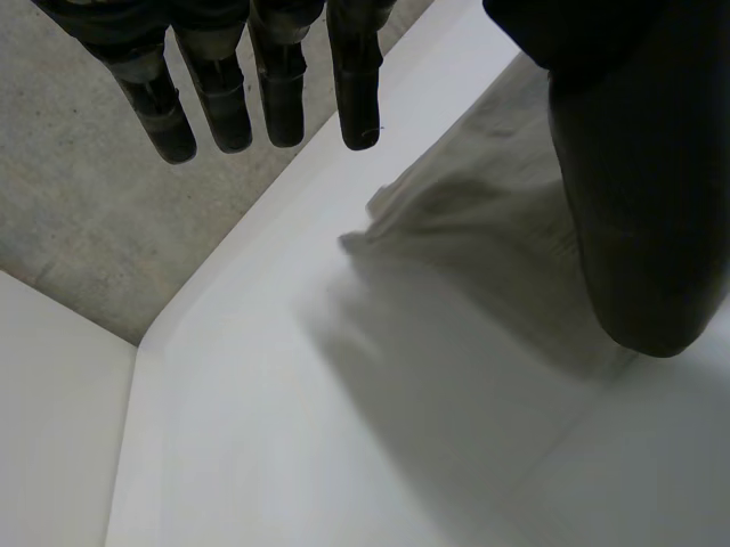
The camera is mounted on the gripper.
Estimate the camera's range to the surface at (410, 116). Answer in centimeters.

The surface at (410, 116) sits about 40.6 cm away.

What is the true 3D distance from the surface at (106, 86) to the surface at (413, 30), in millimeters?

388 mm or so.

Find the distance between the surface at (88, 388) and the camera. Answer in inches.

Estimated at 17.4 in.

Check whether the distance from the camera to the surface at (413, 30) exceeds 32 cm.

Yes

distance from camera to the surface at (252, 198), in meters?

Its depth is about 0.605 m.

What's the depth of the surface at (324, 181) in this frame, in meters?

Around 0.449 m.

